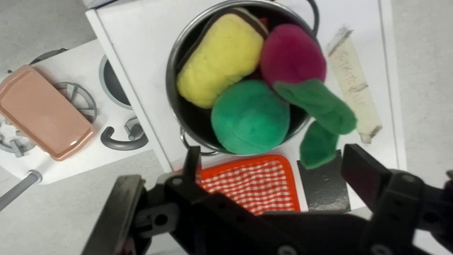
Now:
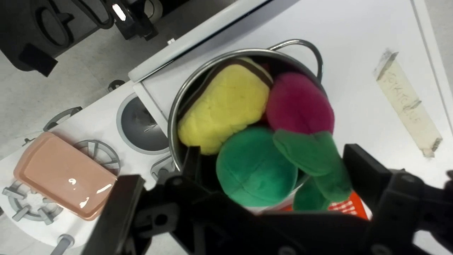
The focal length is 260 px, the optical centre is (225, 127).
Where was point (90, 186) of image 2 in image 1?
[64, 128]
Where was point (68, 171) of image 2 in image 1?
[44, 110]
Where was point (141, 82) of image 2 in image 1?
[94, 9]
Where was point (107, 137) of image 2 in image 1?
[87, 83]
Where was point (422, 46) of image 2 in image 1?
[377, 28]
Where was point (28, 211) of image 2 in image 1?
[1, 141]
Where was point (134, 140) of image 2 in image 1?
[113, 92]
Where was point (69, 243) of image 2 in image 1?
[36, 179]
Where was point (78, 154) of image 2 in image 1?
[57, 94]
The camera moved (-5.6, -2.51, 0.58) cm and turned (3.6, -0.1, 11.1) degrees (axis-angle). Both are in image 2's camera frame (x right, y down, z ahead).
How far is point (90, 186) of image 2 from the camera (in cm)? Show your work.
Same point in image 1: (64, 128)
Lens distortion: small
Corrected for the turn = (64, 128) rotated by (-3.6, 0.1, -11.1) degrees = (68, 175)
Parallax in x = 68 - 90 = -22 px
Pixels from centre = 68 - 225 = -157 px
Depth = (focal length × move right - pixels from centre × move ahead) / parallax = (260 × (-5.6) - (-157) × 0.58) / (-22) = (-1456 - (-91.06)) / (-22) = -1364.94 / (-22) = 62.0 cm
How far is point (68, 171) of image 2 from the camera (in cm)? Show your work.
Same point in image 1: (44, 110)
Lens distortion: small
Corrected for the turn = (44, 110) rotated by (-3.6, 0.1, -11.1) degrees = (46, 161)
Parallax in x = 46 - 68 = -22 px
Pixels from centre = 46 - 225 = -179 px
Depth = (focal length × move right - pixels from centre × move ahead) / parallax = (260 × (-5.6) - (-179) × 0.58) / (-22) = (-1456 - (-103.82)) / (-22) = -1352.18 / (-22) = 61.5 cm
